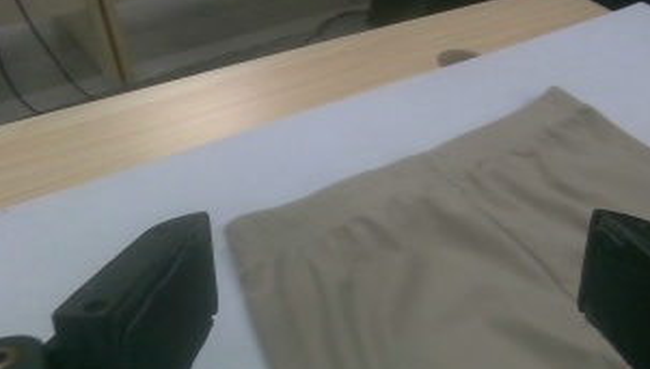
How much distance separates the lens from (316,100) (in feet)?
1.195

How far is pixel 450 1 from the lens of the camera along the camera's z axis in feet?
4.661

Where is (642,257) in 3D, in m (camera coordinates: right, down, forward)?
(0.054, 0.012, 0.076)

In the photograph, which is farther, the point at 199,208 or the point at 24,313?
the point at 199,208

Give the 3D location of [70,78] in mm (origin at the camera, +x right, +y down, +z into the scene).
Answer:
(-746, -309, 1432)

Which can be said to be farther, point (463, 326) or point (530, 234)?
point (530, 234)

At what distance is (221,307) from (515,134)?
0.713 feet

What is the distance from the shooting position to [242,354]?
0.195m

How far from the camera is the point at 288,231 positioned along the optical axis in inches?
9.50

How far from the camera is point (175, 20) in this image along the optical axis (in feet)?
5.698

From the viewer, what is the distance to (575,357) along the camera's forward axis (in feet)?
0.650

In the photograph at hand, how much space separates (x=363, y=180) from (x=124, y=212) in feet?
0.424

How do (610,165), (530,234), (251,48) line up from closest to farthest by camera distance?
(530,234), (610,165), (251,48)

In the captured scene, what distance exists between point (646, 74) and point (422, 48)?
0.635ft

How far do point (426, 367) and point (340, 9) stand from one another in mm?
1868

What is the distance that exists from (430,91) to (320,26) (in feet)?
5.044

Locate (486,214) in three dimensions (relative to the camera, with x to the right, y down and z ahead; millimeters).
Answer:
(90, 17, 254)

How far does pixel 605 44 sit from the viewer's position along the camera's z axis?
0.425 metres

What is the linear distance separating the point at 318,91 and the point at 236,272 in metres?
0.191

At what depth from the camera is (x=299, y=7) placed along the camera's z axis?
188.2 centimetres

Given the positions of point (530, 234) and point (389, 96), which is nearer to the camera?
point (530, 234)

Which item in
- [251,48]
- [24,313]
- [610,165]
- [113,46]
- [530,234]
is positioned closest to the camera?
[24,313]

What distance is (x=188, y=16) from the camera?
1.769m
